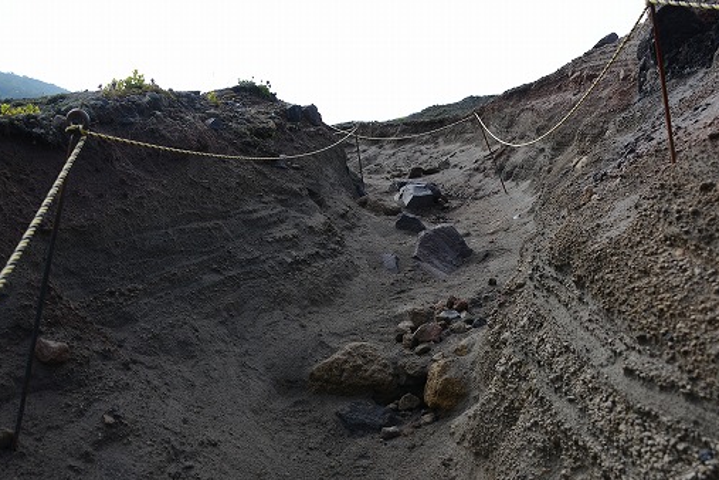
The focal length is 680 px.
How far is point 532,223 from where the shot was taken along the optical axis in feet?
24.4

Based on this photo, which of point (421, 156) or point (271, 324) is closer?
point (271, 324)

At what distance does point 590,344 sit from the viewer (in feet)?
10.8

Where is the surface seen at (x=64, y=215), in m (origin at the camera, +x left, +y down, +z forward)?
(2.19, -0.18, 5.01)

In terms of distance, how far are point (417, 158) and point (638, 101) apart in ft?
30.9

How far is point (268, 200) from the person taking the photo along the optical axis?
23.7 feet

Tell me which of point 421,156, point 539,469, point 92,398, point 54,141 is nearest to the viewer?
point 539,469

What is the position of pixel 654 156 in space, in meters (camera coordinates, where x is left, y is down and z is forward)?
(-1.70, -0.48, 3.95)

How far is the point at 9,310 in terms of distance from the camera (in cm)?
408

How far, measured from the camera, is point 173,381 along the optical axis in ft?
14.7

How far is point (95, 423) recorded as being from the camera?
3789 millimetres

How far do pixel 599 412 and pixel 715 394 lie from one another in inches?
23.9

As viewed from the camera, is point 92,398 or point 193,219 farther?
point 193,219

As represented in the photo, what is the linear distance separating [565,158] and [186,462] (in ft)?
20.8

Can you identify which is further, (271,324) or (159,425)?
(271,324)

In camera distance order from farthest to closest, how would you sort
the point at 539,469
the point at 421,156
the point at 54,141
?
the point at 421,156 > the point at 54,141 > the point at 539,469

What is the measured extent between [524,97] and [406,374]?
988 centimetres

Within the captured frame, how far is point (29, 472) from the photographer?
332 centimetres

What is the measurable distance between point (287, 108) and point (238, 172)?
9.53ft

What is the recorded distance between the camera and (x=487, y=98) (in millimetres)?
19916

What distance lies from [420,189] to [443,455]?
21.5ft

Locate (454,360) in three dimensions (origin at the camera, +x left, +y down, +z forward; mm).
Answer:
(-637, 805, 4548)

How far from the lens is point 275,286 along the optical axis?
20.0ft
